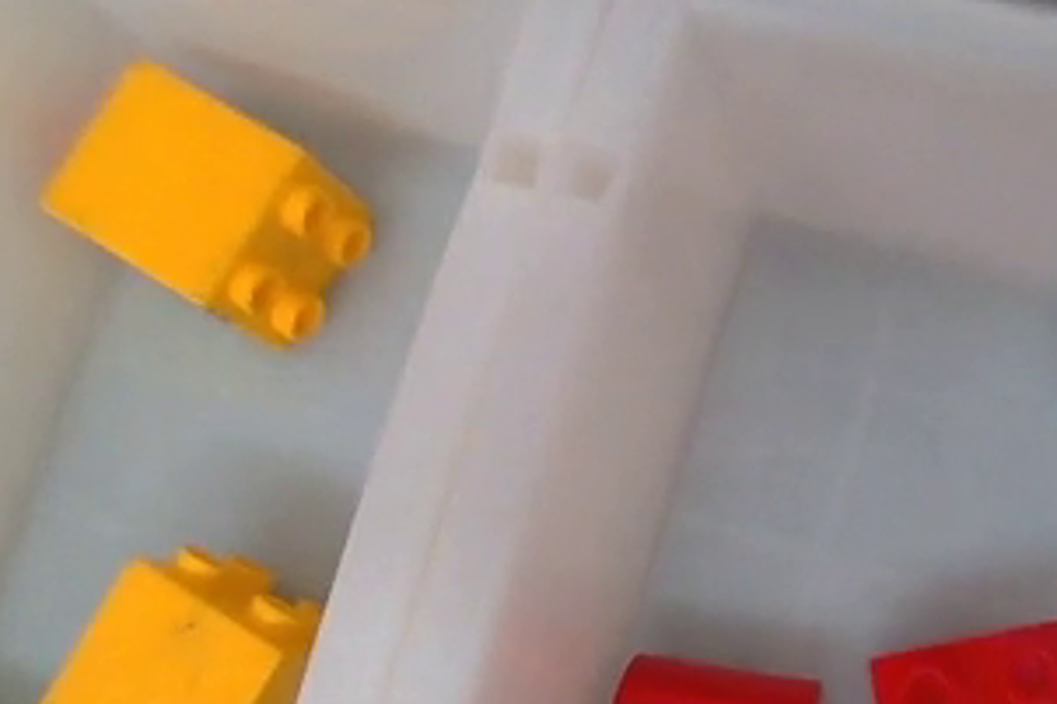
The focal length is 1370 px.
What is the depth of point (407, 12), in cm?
20.1
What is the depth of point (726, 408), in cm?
24.2
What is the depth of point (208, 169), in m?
0.23
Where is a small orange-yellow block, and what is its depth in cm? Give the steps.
Pixel: (176, 183)
Edge pixels: (90, 126), (332, 281)
Size in the image = √((332 − 90)² + (281 − 126)²) = 287 px
Actual size ≈ 4.8 cm
Depth = focal length × actual size / size in the image = 1370 × 4.8 / 287 = 22.9 cm
